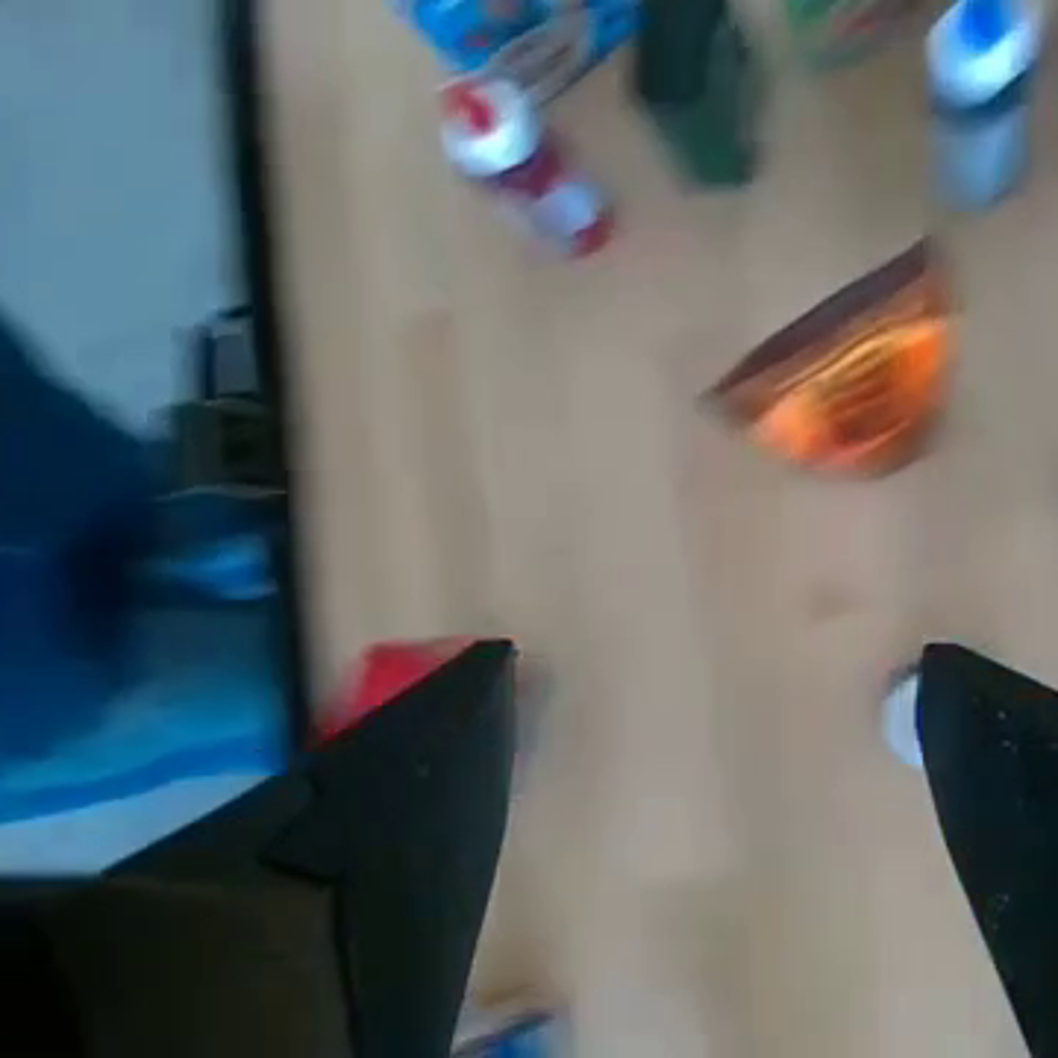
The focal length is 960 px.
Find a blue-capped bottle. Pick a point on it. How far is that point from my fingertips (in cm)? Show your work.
Where the fingertips would meet: pixel (729, 684), depth ≈ 10.9 cm
Blue-capped bottle: pixel (977, 163), depth ≈ 34.2 cm
Forward = object depth − fingertip depth = 34.2 − 10.9 = 23.3 cm
Right of the fingertips ≈ 11.2 cm
Down from the fingertips ≈ -14.8 cm
Total distance = √(forward² + right² + down²) = √(23.3² + 11.2² + (-14.8)²) = 29.8 cm
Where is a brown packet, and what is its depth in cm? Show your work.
Location: (833, 392)
Edges: (768, 447), (948, 325)
Span in the image = √((948 − 768)² + (447 − 325)²) = 217 px
Real span ≈ 7.2 cm
Distance from the camera = focal length × real span ÷ span in the image = 960 × 7.2 ÷ 217 = 31.9 cm
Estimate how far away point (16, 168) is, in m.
1.767
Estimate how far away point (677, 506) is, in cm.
40.7
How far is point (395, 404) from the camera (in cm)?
46.0
